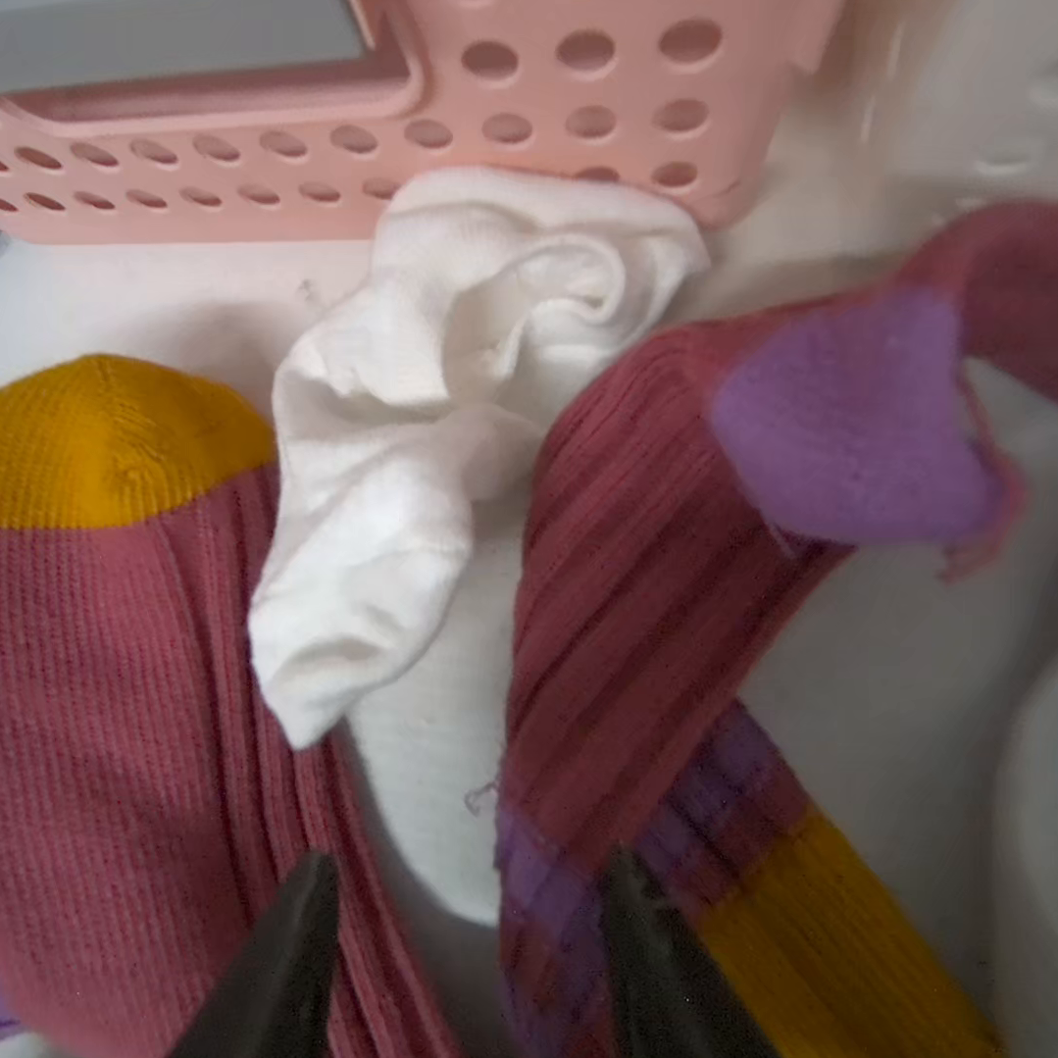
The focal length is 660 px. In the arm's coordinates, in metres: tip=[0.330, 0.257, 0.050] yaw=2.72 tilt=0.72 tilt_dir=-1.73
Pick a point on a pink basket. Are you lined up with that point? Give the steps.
Pink basket: pixel (594, 54)
Where the gripper would land if it went straight down: (482, 864)
Gap right in the picture ~ 0.023 m
Gap up in the picture ~ 0.111 m
Picture right, in the arm's axes = (cos(yaw), sin(yaw)) = (cos(2.72), sin(2.72)) = (-0.912, 0.409)
Picture up, in the arm's axes = (-sin(yaw), cos(yaw)) = (-0.409, -0.912)
Move = gap right * picture right + gap up * picture up = 0.023 * (-0.912, 0.409) + 0.111 * (-0.409, -0.912) = (-0.066, -0.092) m
New position = tip + move = (0.330, 0.257) + (-0.066, -0.092) = (0.264, 0.165) m
Distance to move = sqrt((-0.066)**2 + (-0.092)**2) = 0.113 m
Lined up (within 0.02 m)? 0.113 >= 0.02, so no
